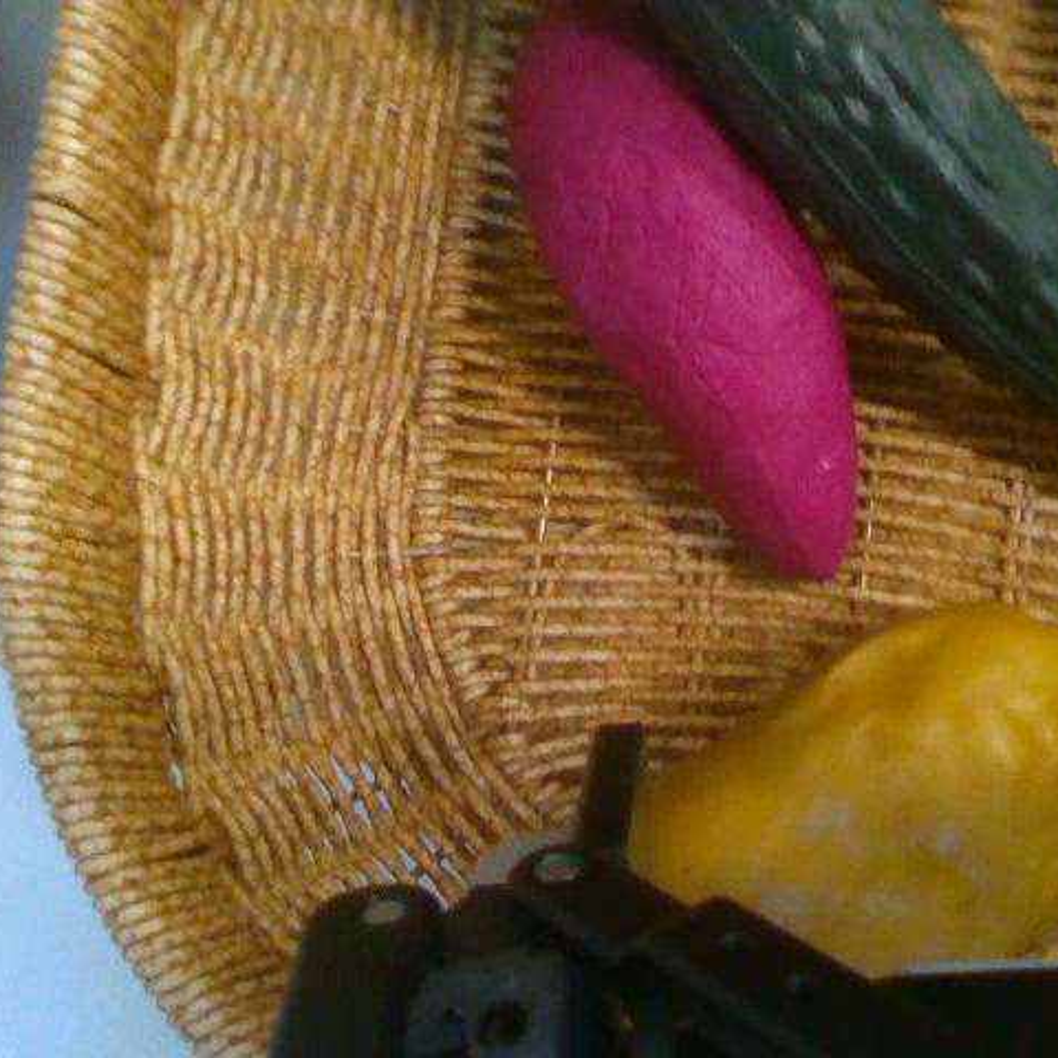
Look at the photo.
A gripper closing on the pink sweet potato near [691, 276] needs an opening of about 4cm.
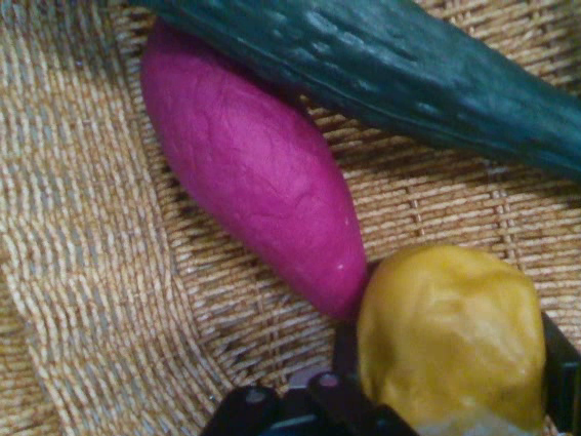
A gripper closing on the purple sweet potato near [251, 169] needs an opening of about 4cm.
